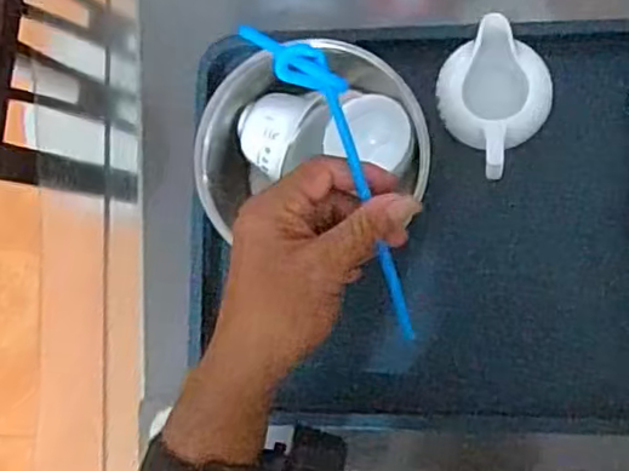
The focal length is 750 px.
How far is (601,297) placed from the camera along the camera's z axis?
57.6cm

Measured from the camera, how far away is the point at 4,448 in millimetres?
1486

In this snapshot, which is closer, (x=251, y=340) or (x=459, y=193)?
(x=251, y=340)

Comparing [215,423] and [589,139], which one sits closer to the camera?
[215,423]

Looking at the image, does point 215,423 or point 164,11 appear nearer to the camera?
point 215,423

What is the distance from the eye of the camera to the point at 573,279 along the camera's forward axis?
57.8 cm

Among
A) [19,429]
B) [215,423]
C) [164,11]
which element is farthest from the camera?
[19,429]

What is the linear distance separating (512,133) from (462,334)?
16.8 cm

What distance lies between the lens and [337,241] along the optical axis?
0.396m

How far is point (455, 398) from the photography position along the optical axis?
59.7 centimetres

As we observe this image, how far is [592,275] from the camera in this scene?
575mm

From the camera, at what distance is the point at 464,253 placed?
1.899 feet

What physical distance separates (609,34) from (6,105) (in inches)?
18.82

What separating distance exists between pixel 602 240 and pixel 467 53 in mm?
182

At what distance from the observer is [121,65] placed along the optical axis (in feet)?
2.148

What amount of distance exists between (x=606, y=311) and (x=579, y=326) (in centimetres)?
2.4

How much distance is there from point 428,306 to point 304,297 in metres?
0.218

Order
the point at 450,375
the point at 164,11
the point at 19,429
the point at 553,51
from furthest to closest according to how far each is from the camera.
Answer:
1. the point at 19,429
2. the point at 164,11
3. the point at 450,375
4. the point at 553,51

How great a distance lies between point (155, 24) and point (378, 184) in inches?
13.27

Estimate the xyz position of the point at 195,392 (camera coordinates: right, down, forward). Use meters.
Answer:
(-0.058, 0.077, 0.382)

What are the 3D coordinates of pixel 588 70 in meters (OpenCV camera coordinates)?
(0.205, -0.123, 0.540)

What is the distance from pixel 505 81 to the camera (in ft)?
1.681

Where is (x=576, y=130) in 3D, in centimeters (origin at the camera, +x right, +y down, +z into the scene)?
(20.0, -8.0, 55.3)
